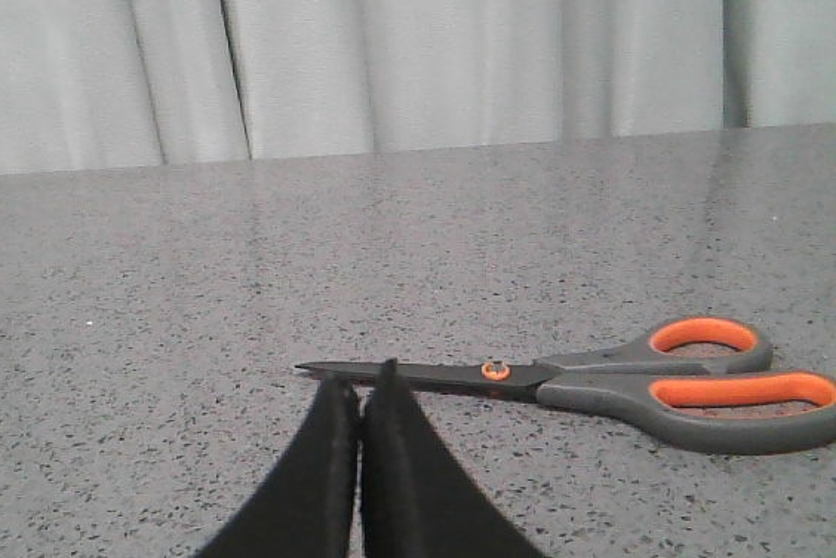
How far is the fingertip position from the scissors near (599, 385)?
179 mm
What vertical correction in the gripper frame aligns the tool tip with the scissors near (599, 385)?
80 mm down
